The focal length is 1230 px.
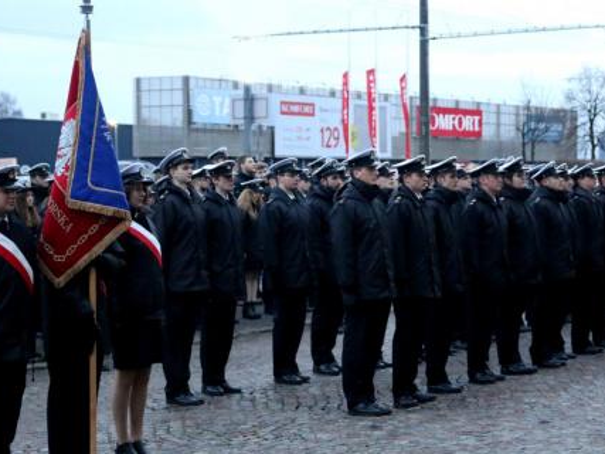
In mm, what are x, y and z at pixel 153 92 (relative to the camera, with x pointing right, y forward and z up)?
(-9147, 75789, 8237)

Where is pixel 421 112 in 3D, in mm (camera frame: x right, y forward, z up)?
(2528, 26017, 2424)

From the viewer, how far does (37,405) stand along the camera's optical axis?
37.3ft

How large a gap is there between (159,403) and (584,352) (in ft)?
18.1

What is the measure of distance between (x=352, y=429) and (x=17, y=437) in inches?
105

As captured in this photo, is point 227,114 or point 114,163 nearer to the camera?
point 114,163

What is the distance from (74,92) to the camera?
318 inches

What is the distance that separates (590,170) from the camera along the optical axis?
14860mm

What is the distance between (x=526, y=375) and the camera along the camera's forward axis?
12697 millimetres

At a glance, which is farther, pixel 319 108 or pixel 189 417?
pixel 319 108

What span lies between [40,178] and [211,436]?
5028mm

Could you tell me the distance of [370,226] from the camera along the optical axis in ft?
34.7

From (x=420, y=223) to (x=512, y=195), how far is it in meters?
2.21

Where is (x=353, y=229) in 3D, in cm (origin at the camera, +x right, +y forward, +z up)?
(44, 1059, -2)

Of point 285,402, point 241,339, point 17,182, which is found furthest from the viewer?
point 241,339

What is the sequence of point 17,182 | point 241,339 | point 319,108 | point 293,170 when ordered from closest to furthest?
1. point 17,182
2. point 293,170
3. point 241,339
4. point 319,108

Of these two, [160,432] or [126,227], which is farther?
[160,432]

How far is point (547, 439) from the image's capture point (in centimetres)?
926

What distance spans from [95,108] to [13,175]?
74 cm

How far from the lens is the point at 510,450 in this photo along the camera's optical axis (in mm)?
8867

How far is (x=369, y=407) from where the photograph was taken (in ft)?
34.4

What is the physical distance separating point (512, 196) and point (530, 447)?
4.38 m

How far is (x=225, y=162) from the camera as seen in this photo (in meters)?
11.9
